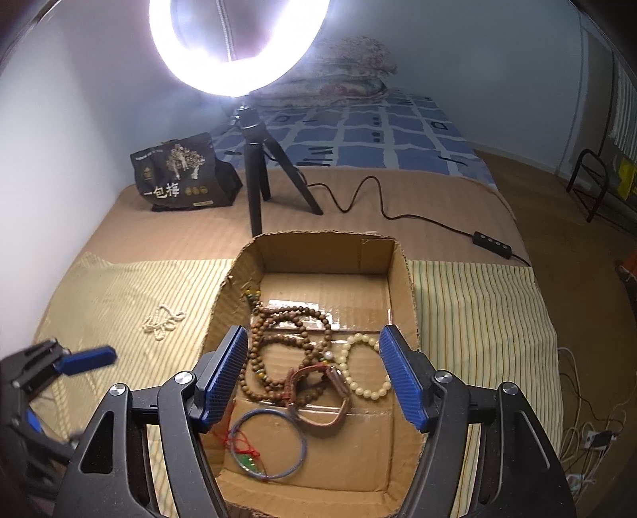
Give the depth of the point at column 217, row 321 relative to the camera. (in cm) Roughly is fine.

approx. 21 cm

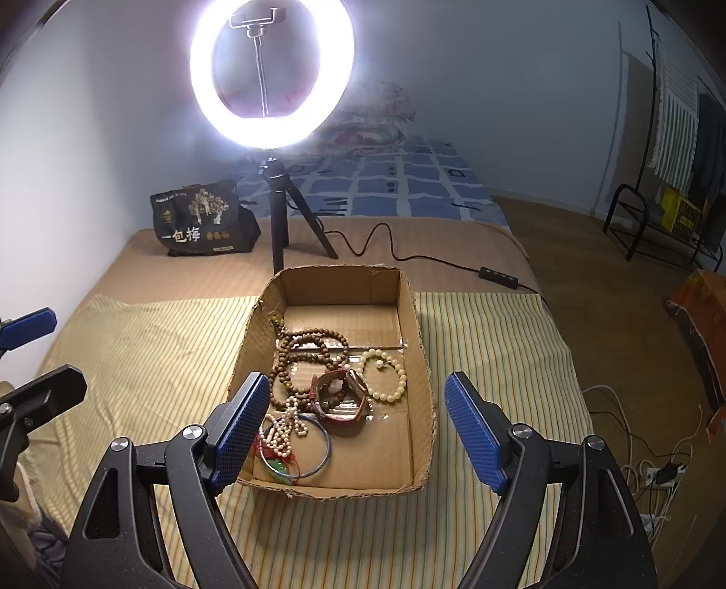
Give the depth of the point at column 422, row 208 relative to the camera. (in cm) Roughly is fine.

approx. 64 cm

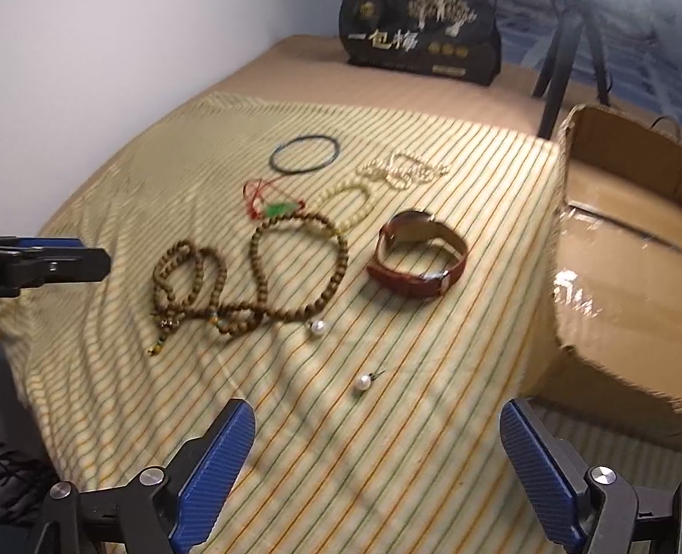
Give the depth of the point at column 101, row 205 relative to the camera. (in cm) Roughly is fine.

approx. 37 cm

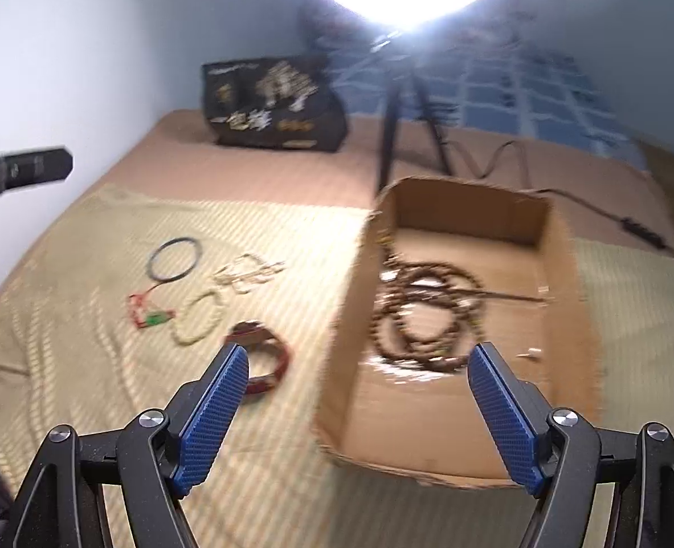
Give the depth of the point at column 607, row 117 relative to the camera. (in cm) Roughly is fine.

approx. 60 cm

